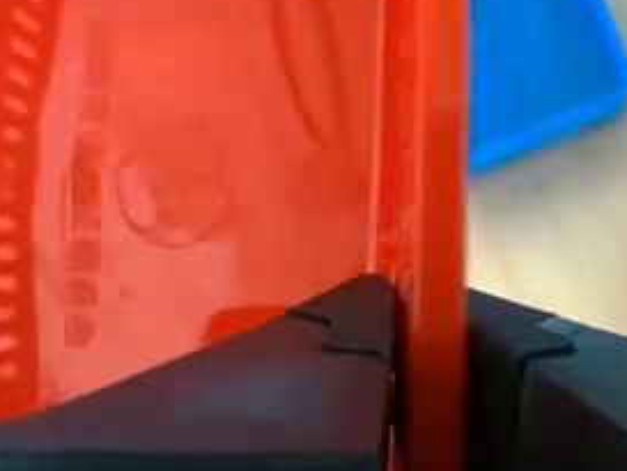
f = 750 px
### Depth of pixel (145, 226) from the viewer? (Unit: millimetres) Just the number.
184

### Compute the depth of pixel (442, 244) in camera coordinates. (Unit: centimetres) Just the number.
7.3

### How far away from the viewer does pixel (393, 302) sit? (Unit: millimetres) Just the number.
86

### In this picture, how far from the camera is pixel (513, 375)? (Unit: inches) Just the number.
2.6

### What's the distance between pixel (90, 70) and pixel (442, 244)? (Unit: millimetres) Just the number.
144

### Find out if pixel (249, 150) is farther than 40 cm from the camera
no

